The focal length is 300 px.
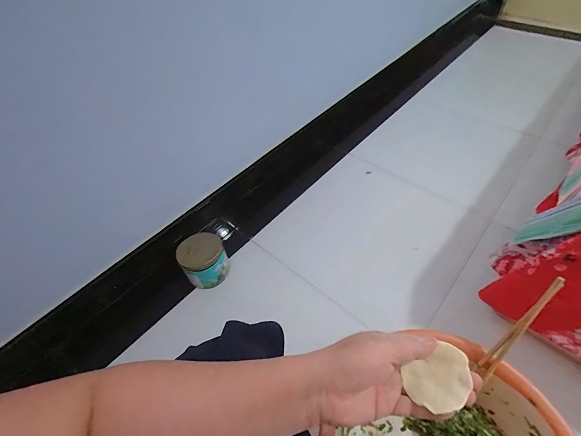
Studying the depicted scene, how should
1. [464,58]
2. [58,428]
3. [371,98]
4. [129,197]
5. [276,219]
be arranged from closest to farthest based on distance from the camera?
[58,428] → [129,197] → [276,219] → [371,98] → [464,58]

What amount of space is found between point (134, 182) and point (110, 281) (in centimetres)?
35.0

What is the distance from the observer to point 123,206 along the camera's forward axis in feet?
2.442

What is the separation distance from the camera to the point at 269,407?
24.9 cm

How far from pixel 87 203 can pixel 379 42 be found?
4.472ft

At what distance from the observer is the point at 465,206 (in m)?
1.087

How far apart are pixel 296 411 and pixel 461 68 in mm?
2027

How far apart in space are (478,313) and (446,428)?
517mm

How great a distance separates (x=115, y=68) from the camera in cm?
36.4

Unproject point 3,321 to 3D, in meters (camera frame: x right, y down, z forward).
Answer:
(-0.664, 0.240, 0.700)

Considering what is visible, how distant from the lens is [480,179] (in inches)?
46.53

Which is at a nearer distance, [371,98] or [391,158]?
[391,158]

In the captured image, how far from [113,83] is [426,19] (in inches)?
69.21

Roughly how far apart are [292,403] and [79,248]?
714mm

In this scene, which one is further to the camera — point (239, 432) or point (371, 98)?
point (371, 98)

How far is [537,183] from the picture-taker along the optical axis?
112.6 cm

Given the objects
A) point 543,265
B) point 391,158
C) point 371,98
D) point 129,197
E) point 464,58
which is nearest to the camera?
point 543,265

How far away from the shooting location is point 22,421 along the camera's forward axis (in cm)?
22.3

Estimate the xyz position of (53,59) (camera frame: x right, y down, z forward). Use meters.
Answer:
(-0.188, -0.126, 0.240)

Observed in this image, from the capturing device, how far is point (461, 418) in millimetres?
404

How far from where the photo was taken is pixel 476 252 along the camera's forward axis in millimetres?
952

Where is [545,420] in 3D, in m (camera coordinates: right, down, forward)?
(0.306, 0.242, 0.361)

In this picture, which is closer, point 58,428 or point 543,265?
point 58,428
